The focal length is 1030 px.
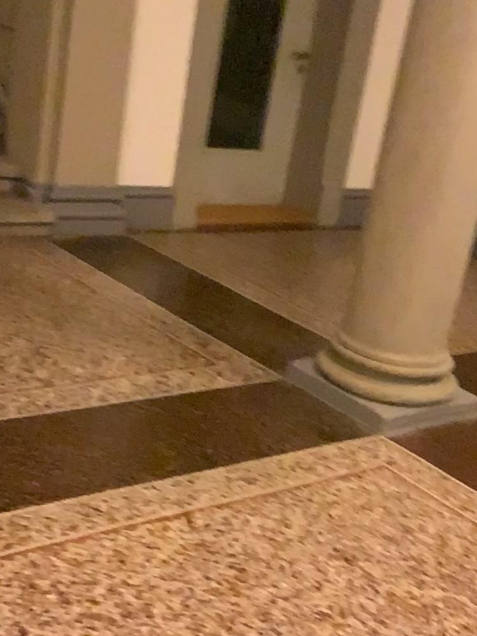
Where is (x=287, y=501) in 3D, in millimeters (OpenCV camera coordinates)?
(144, 532, 2970)

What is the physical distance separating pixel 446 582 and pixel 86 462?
1073mm

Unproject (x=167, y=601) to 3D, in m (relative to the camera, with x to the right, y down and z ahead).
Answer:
(-0.17, 0.67, 2.39)

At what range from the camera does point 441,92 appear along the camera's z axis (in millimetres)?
3396

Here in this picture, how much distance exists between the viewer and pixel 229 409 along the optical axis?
3536 mm

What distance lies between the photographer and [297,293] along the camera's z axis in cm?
497

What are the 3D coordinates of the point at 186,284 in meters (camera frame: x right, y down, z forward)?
(-0.24, -0.16, 4.86)

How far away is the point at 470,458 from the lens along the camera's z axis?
11.5 feet

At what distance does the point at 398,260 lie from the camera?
3.58 metres

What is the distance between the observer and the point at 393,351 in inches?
145

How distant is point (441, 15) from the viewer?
335cm

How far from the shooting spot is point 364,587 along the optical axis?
2596 millimetres

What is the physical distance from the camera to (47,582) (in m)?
2.38
